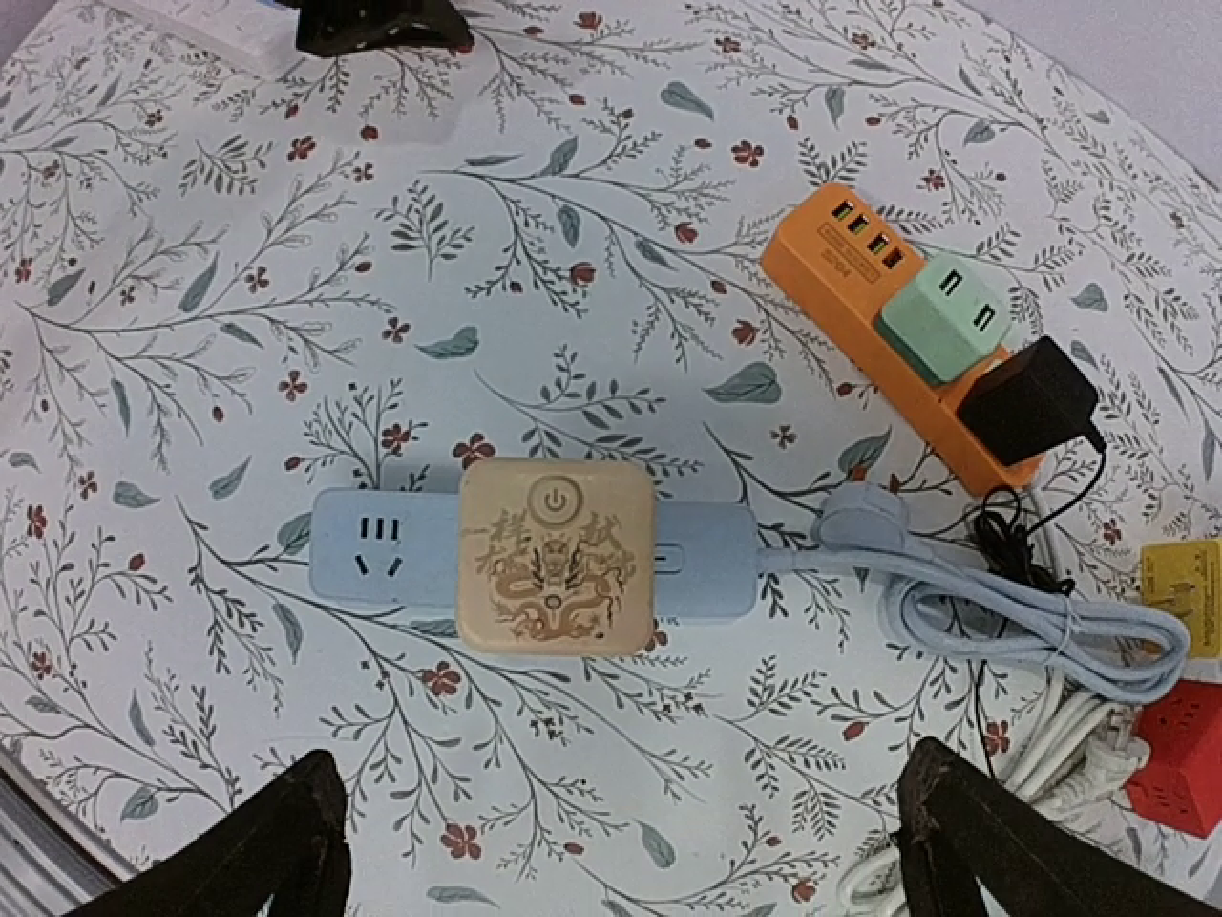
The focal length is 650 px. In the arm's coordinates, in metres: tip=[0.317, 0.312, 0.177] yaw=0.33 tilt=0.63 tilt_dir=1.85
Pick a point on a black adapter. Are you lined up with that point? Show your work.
Black adapter: at (1028, 405)
Spot straight below the gripper: (604, 664)
Offset right in the picture ≈ 0.160 m
Offset up in the picture ≈ 0.089 m
Picture right, in the arm's axes = (cos(yaw), sin(yaw)) = (cos(0.33), sin(0.33)) = (0.946, 0.324)
Picture up, in the arm's axes = (-sin(yaw), cos(yaw)) = (-0.324, 0.946)
Move = offset right × picture right + offset up × picture up = 0.160 × (0.946, 0.324) + 0.089 × (-0.324, 0.946) = (0.123, 0.136) m
Goal = tip + move = (0.317, 0.312) + (0.123, 0.136) = (0.440, 0.448) m
Length of the move = √(0.123² + 0.136²) = 0.183 m
Lined up (within 0.02 m)? 0.183 ≥ 0.02, so no
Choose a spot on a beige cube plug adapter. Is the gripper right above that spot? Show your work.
Beige cube plug adapter: at (558, 533)
Spot straight below the gripper: (604, 664)
Offset right in the picture ≈ -0.014 m
Offset up in the picture ≈ 0.047 m
Picture right, in the arm's axes = (cos(yaw), sin(yaw)) = (cos(0.33), sin(0.33)) = (0.946, 0.324)
Picture up, in the arm's axes = (-sin(yaw), cos(yaw)) = (-0.324, 0.946)
Move = offset right × picture right + offset up × picture up = -0.014 × (0.946, 0.324) + 0.047 × (-0.324, 0.946) = (-0.028, 0.040) m
Goal = tip + move = (0.317, 0.312) + (-0.028, 0.040) = (0.289, 0.352) m
Length of the move = √((-0.028)² + 0.040²) = 0.049 m
Lined up (within 0.02 m)? 0.049 ≥ 0.02, so no
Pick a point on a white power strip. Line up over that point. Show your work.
White power strip: at (249, 33)
Spot straight below the gripper: (604, 664)
Offset right in the picture ≈ -0.197 m
Offset up in the picture ≈ 0.328 m
Picture right, in the arm's axes = (cos(yaw), sin(yaw)) = (cos(0.33), sin(0.33)) = (0.946, 0.324)
Picture up, in the arm's axes = (-sin(yaw), cos(yaw)) = (-0.324, 0.946)
Move = offset right × picture right + offset up × picture up = -0.197 × (0.946, 0.324) + 0.328 × (-0.324, 0.946) = (-0.293, 0.246) m
Goal = tip + move = (0.317, 0.312) + (-0.293, 0.246) = (0.024, 0.558) m
Length of the move = √((-0.293)² + 0.246²) = 0.383 m
Lined up before the move (within 0.02 m)? 0.383 ≥ 0.02, so no
